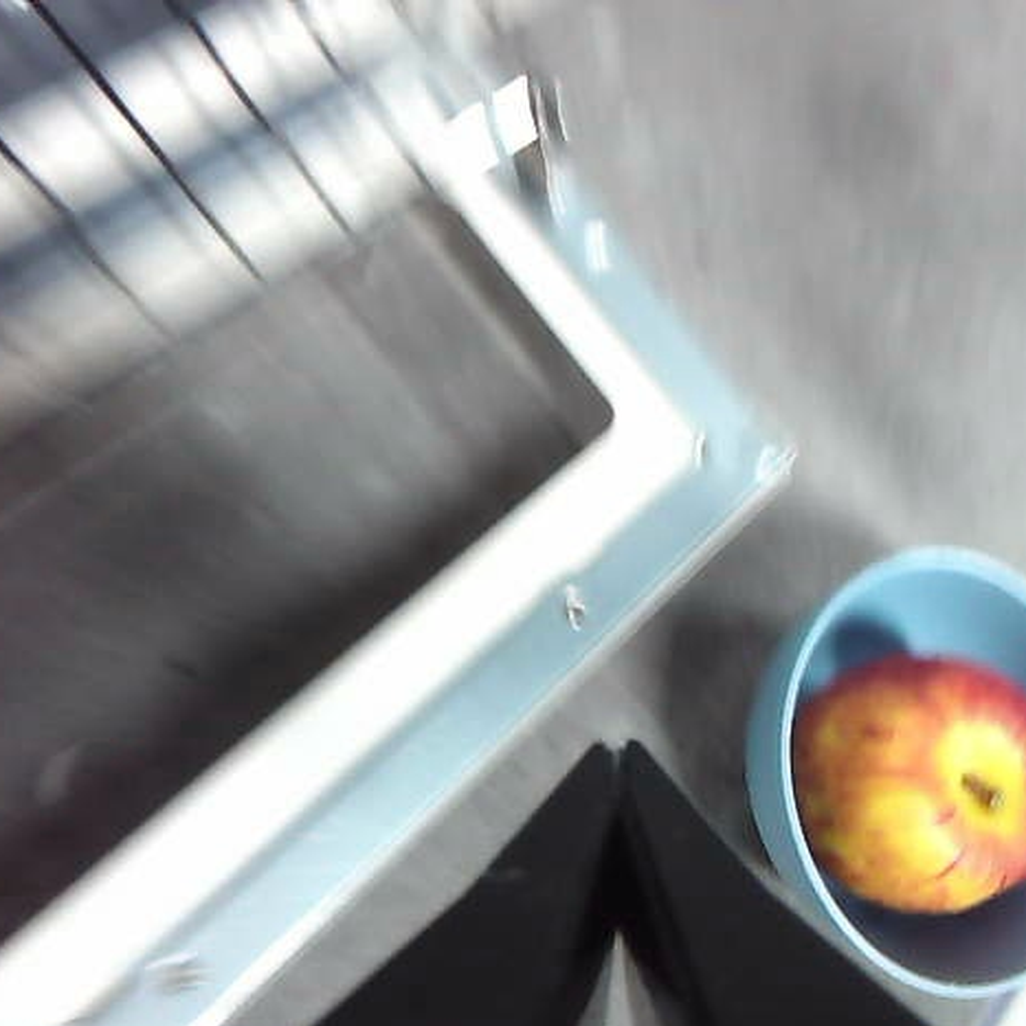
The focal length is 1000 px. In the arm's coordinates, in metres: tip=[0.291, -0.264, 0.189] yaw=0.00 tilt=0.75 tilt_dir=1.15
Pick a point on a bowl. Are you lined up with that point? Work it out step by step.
Bowl: at (778, 726)
Spot straight below the gripper: (433, 810)
Gap right in the image ≈ 0.092 m
Gap up in the image ≈ 0.023 m
Image right, in the arm's axes = (cos(yaw), sin(yaw)) = (cos(0.00), sin(0.00)) = (1.000, 0.000)
Image up, in the arm's axes = (-sin(yaw), cos(yaw)) = (0.000, 1.000)
Move = gap right × image right + gap up × image up = 0.092 × (1.000, 0.000) + 0.023 × (0.000, 1.000) = (0.092, 0.023) m
Goal = tip + move = (0.291, -0.264) + (0.092, 0.023) = (0.383, -0.241) m
Length of the move = √(0.092² + 0.023²) = 0.095 m
Lined up (within 0.02 m)? 0.095 ≥ 0.02, so no
